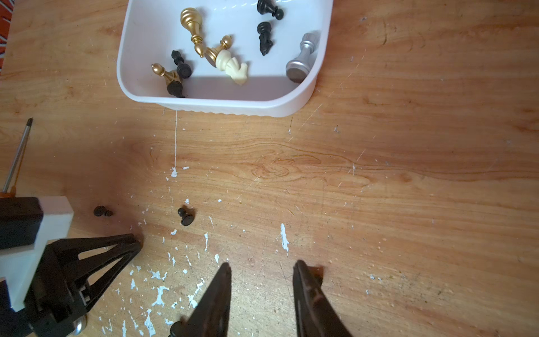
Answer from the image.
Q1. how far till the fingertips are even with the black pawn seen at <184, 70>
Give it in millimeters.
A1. Roughly 227 mm.

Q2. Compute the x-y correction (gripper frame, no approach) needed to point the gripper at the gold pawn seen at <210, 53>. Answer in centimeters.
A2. Move the gripper 7.0 cm to the left and 9.8 cm up.

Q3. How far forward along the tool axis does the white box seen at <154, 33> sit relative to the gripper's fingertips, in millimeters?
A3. 246 mm or so.

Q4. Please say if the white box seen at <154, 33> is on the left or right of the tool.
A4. Left for the white box seen at <154, 33>.

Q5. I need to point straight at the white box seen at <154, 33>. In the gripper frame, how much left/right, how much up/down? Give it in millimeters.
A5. Aligning the claw with the white box seen at <154, 33> in the gripper's own frame takes 154 mm to the left and 122 mm up.

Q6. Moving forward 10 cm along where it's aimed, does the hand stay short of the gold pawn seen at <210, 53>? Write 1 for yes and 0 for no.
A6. 1

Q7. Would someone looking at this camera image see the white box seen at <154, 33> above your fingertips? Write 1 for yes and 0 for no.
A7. 1.

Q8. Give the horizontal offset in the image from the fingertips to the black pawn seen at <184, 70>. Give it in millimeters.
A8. Should be 113 mm to the left.

